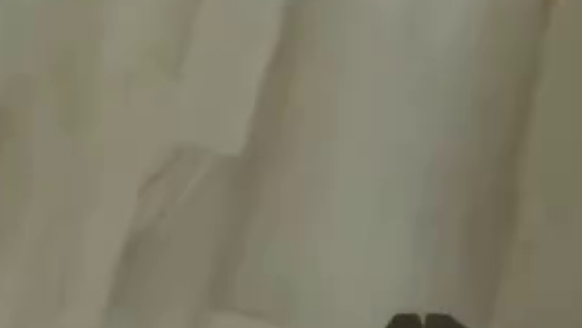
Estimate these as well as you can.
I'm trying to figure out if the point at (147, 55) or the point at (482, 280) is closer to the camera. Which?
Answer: The point at (482, 280).
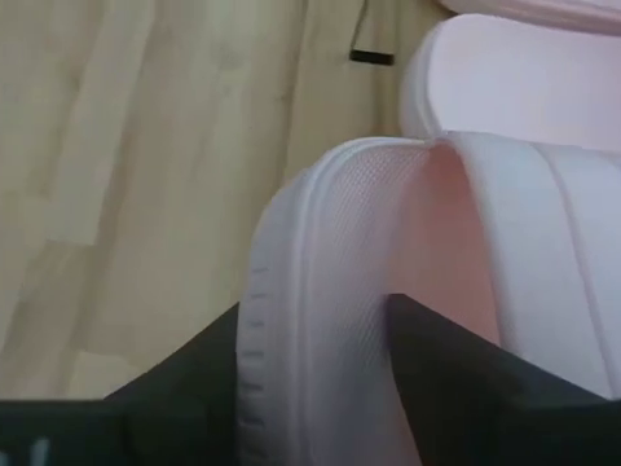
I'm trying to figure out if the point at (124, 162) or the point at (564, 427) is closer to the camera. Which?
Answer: The point at (564, 427).
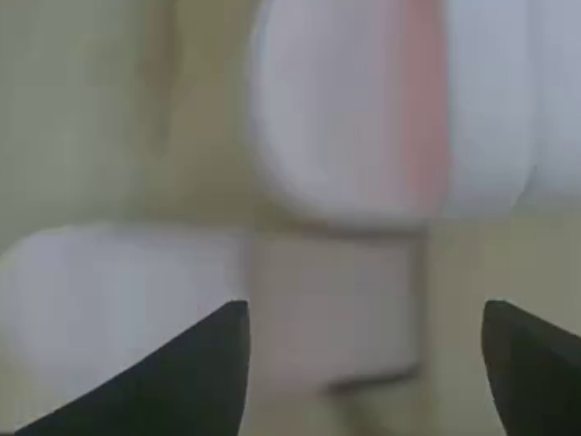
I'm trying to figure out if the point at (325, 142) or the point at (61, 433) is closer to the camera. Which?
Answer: The point at (61, 433).
